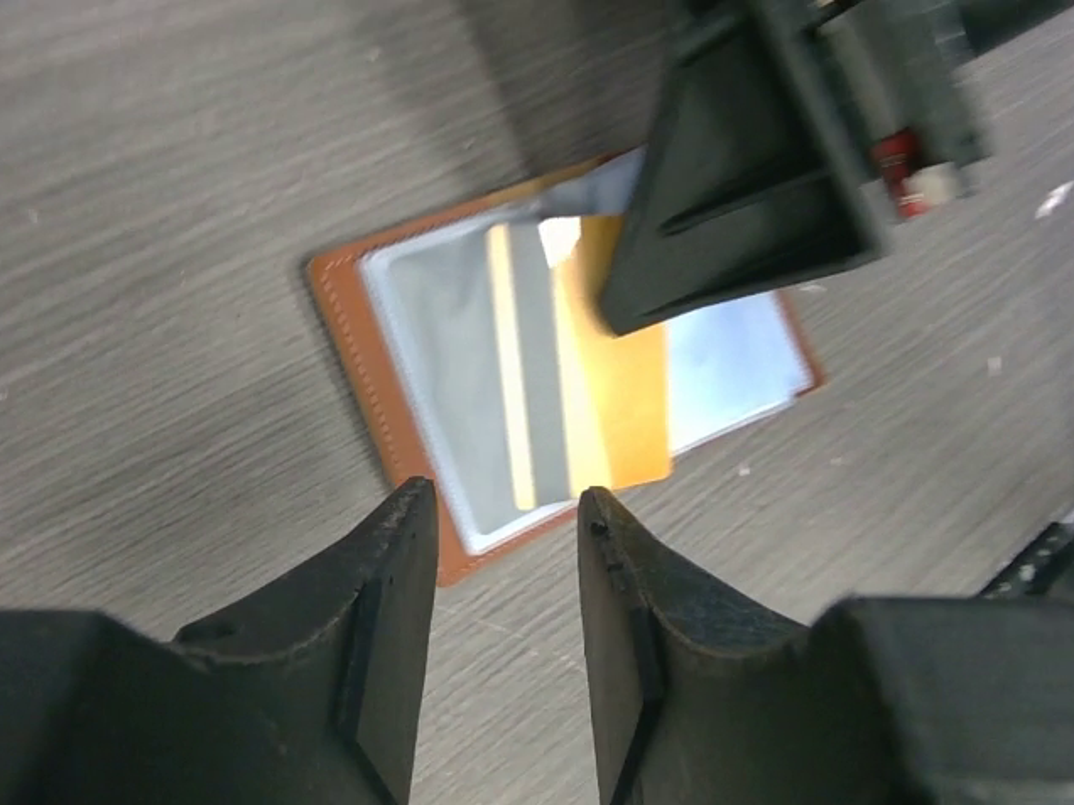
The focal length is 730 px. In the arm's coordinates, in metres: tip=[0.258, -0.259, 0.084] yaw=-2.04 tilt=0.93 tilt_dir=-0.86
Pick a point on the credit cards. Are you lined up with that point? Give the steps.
Credit cards: at (460, 380)
Spot straight below the gripper: (407, 466)
Offset right in the picture ≈ 0.015 m
Offset up in the picture ≈ 0.024 m
Picture right, in the arm's axes = (cos(yaw), sin(yaw)) = (cos(-2.04), sin(-2.04)) = (-0.452, -0.892)
Picture up, in the arm's axes = (-sin(yaw), cos(yaw)) = (0.892, -0.452)
Move = offset right × picture right + offset up × picture up = 0.015 × (-0.452, -0.892) + 0.024 × (0.892, -0.452) = (0.015, -0.024) m
Target = tip + move = (0.258, -0.259) + (0.015, -0.024) = (0.273, -0.283) m
Distance to move = √(0.015² + (-0.024)²) = 0.028 m
Lined up (within 0.02 m)? 0.028 ≥ 0.02, so no
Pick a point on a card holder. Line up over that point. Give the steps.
Card holder: at (347, 346)
Spot straight below the gripper: (407, 466)
Offset right in the picture ≈ -0.017 m
Offset up in the picture ≈ 0.033 m
Picture right, in the arm's axes = (cos(yaw), sin(yaw)) = (cos(-2.04), sin(-2.04)) = (-0.452, -0.892)
Picture up, in the arm's axes = (-sin(yaw), cos(yaw)) = (0.892, -0.452)
Move = offset right × picture right + offset up × picture up = -0.017 × (-0.452, -0.892) + 0.033 × (0.892, -0.452) = (0.037, 0.000) m
Target = tip + move = (0.258, -0.259) + (0.037, 0.000) = (0.295, -0.259) m
Distance to move = √(0.037² + 0.000²) = 0.037 m
Lined up before the move (within 0.02 m)? 0.037 ≥ 0.02, so no
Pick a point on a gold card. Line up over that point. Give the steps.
Gold card: at (625, 397)
Spot straight below the gripper: (407, 466)
Offset right in the picture ≈ 0.069 m
Offset up in the picture ≈ 0.019 m
Picture right, in the arm's axes = (cos(yaw), sin(yaw)) = (cos(-2.04), sin(-2.04)) = (-0.452, -0.892)
Picture up, in the arm's axes = (-sin(yaw), cos(yaw)) = (0.892, -0.452)
Move = offset right × picture right + offset up × picture up = 0.069 × (-0.452, -0.892) + 0.019 × (0.892, -0.452) = (-0.014, -0.070) m
Target = tip + move = (0.258, -0.259) + (-0.014, -0.070) = (0.244, -0.329) m
Distance to move = √((-0.014)² + (-0.070)²) = 0.071 m
Lined up before the move (within 0.02 m)? 0.071 ≥ 0.02, so no
